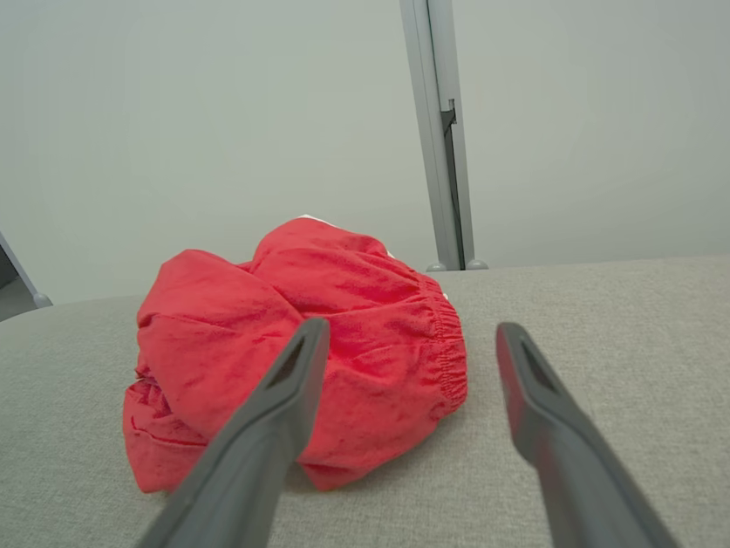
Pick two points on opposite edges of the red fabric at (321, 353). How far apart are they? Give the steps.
Real size ≈ 15.9 cm
Endpoints: (140, 356), (465, 352)
Size in pixels = √((465 − 140)² + (356 − 352)²) = 325 px
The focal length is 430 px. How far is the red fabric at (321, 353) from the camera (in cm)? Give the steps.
Distance from the camera = focal length × real size ÷ size in pixels = 430 × 15.9 ÷ 325 = 21.0 cm
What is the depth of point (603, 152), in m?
0.599
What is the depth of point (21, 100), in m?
0.725
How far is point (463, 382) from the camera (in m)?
0.230
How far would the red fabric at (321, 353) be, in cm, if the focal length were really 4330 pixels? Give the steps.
Distance from the camera = focal length × real size ÷ size in pixels = 4330 × 15.9 ÷ 325 = 211.8 cm
